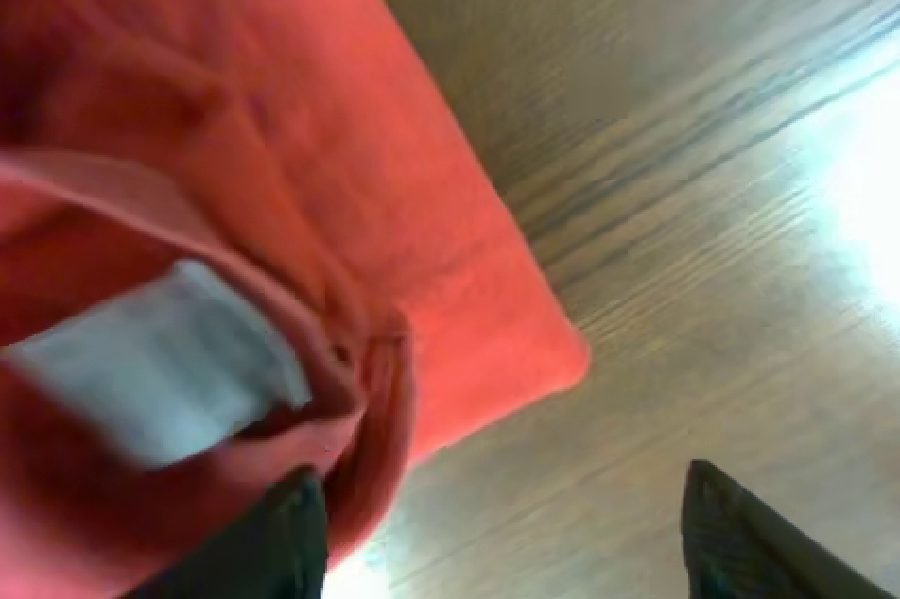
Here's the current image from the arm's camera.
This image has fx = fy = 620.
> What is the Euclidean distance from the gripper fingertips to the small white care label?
0.071 meters
